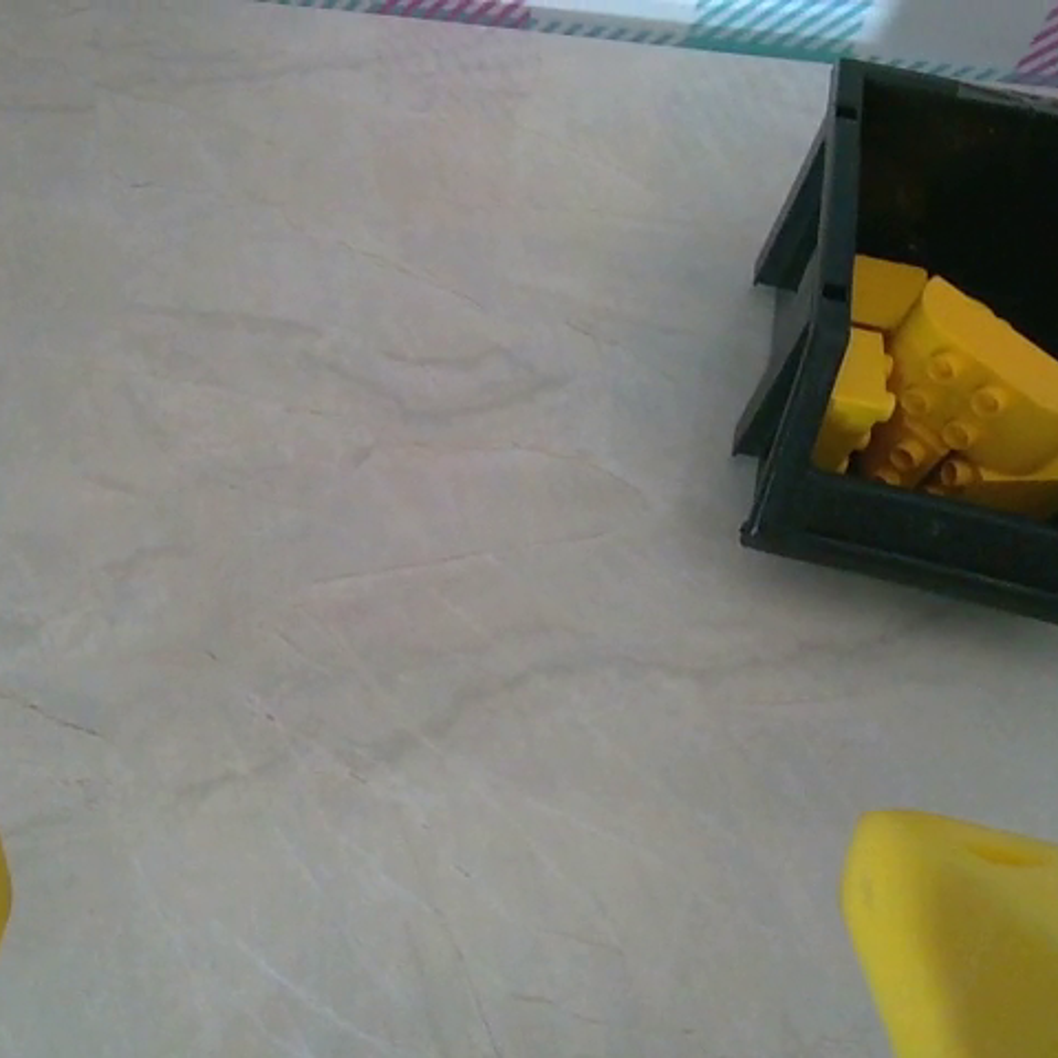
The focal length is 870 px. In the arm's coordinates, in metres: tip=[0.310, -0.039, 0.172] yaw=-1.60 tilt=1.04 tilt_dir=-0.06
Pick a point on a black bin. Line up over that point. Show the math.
Black bin: pixel (929, 554)
Spot straight below the gripper: (389, 997)
Offset right in the picture ≈ 0.158 m
Offset up in the picture ≈ 0.112 m
Picture right, in the arm's axes = (cos(yaw), sin(yaw)) = (cos(-1.60), sin(-1.60)) = (-0.029, -1.000)
Picture up, in the arm's axes = (-sin(yaw), cos(yaw)) = (1.000, -0.029)
Move = offset right * picture right + offset up * picture up = 0.158 * (-0.029, -1.000) + 0.112 * (1.000, -0.029) = (0.107, -0.161) m
Goal = tip + move = (0.310, -0.039) + (0.107, -0.161) = (0.417, -0.200) m
Length of the move = sqrt(0.107^2 + (-0.161)^2) = 0.193 m
Lined up already (within 0.02 m)? 0.193 >= 0.02, so no
